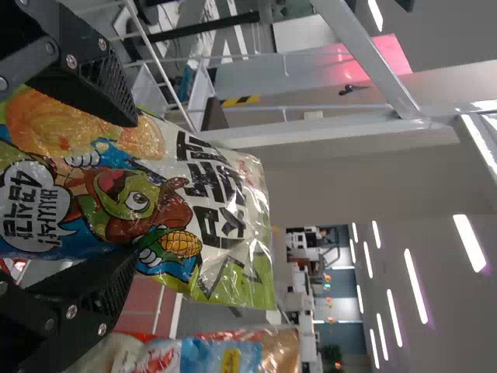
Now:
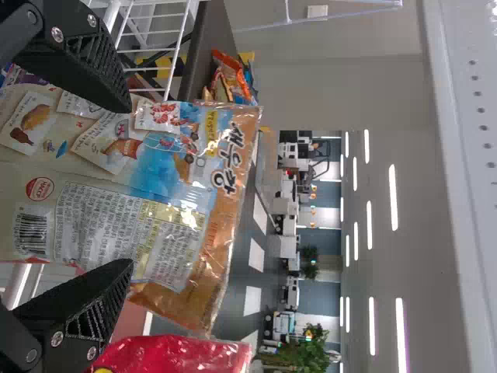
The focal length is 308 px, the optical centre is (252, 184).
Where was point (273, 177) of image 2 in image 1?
[284, 271]
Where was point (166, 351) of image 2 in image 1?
out of view
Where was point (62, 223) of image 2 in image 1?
out of view
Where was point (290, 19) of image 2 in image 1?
[287, 121]
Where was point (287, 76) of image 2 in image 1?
[291, 176]
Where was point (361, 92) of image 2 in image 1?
[367, 186]
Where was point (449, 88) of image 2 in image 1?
out of view
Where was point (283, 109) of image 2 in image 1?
[290, 208]
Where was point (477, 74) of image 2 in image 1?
out of view
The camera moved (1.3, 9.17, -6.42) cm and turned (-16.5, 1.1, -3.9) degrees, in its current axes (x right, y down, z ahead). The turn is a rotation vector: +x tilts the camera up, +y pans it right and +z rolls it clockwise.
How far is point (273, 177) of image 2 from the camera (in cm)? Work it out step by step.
Match in image 1: (284, 271)
Lens distortion: small
Corrected for the turn = (284, 271) rotated by (16.5, -1.1, 3.9) degrees = (274, 182)
Shift in y = 182 − 177 = 5 px, too small to triangulate
Estimated depth ≈ 644.8 cm
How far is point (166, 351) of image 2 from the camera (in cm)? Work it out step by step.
Match in image 1: out of view, so can't triangulate
Estimated depth ≈ 19.3 cm
